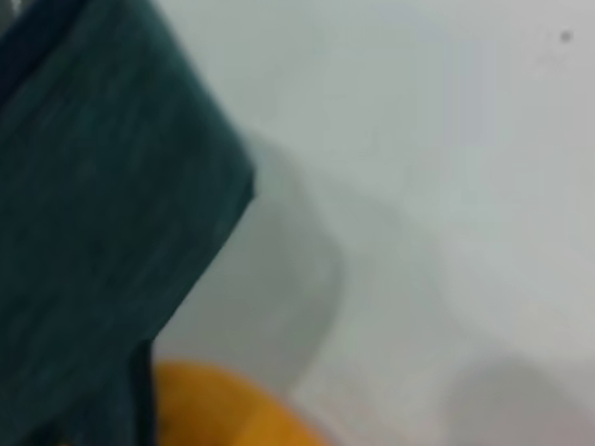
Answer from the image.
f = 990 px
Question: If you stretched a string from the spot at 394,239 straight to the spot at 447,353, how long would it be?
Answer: My estimate is 0.036 m.

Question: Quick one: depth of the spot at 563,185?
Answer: I'd estimate 0.288 m.

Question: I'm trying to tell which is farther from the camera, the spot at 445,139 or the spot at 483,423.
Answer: The spot at 445,139 lies farther out.

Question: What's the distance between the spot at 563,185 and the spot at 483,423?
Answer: About 0.076 m apart.

